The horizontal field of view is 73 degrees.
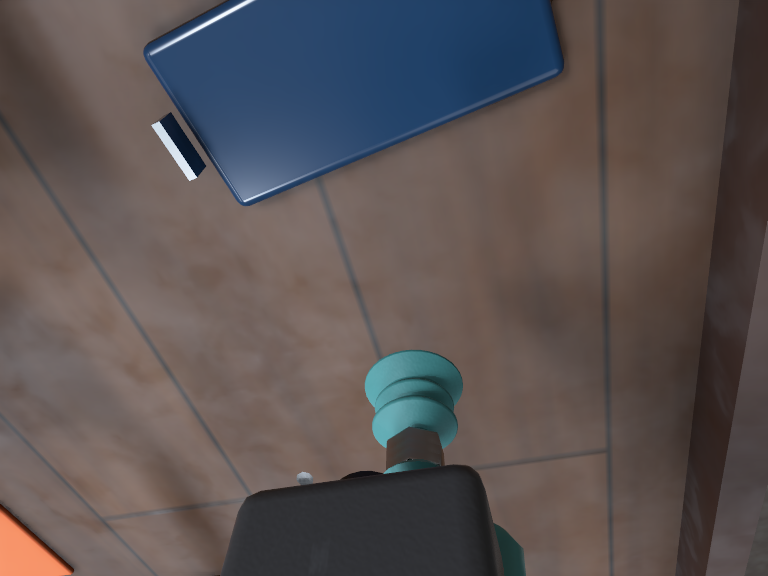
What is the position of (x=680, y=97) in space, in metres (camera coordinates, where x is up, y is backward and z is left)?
(0.063, -0.171, -0.097)

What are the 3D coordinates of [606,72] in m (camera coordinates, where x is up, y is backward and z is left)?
(0.069, -0.168, -0.071)

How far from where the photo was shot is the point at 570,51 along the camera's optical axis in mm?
164

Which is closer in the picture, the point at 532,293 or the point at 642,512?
the point at 532,293

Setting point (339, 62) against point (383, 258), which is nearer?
point (339, 62)

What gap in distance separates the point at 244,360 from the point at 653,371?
18.9 centimetres

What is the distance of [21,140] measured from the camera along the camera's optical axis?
7.28 inches

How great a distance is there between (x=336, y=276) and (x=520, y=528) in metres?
0.207

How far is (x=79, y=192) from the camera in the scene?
19.6cm

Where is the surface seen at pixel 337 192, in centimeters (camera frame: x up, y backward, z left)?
(3.5, -19.3, 1.7)

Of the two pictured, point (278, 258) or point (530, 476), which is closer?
point (278, 258)

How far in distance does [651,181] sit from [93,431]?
0.939ft

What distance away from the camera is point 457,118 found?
17.1cm

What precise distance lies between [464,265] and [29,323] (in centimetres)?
19.3

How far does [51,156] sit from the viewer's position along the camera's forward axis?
18.8cm

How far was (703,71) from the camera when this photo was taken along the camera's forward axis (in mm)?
167

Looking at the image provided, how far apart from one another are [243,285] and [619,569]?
12.02 inches

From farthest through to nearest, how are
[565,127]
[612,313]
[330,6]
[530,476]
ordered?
[530,476] > [612,313] > [565,127] > [330,6]

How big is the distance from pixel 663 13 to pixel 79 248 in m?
0.224

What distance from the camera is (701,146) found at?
0.180 meters

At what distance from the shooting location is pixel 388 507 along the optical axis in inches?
2.38

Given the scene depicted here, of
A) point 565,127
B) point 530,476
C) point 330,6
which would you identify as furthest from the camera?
point 530,476

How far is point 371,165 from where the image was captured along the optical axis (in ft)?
0.614
